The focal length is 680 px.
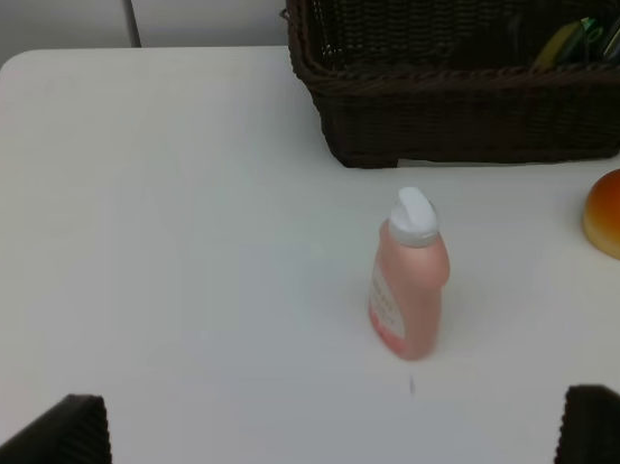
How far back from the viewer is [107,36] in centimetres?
69.7

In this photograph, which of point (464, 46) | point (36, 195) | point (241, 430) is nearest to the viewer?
point (241, 430)

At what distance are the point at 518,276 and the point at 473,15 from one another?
0.278 meters

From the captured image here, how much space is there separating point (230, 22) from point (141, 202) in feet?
0.817

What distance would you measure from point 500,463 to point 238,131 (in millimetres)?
341

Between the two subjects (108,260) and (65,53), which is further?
(65,53)

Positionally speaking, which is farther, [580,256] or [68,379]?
[580,256]

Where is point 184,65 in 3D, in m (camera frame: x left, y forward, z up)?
(0.119, 0.652, 0.158)

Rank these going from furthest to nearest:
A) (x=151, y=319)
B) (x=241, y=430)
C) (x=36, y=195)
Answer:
(x=36, y=195), (x=151, y=319), (x=241, y=430)

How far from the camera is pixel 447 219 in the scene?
20.25 inches

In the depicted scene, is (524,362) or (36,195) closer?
(524,362)

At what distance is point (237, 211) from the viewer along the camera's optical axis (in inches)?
20.48

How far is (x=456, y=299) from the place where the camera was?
0.462m

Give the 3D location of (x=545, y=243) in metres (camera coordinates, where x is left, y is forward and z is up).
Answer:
(-0.172, 0.497, -0.009)

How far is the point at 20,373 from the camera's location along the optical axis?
16.66 inches

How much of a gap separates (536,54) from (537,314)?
9.72 inches

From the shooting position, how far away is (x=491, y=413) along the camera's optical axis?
0.404 m

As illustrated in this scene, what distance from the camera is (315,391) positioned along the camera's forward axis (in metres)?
0.414

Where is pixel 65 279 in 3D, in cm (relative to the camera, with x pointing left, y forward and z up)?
(16.9, 47.5, -3.3)

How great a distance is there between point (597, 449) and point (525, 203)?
43.9 centimetres

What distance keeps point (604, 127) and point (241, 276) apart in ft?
0.959

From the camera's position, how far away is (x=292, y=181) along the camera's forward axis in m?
0.544

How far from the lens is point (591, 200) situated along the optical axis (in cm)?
48.5
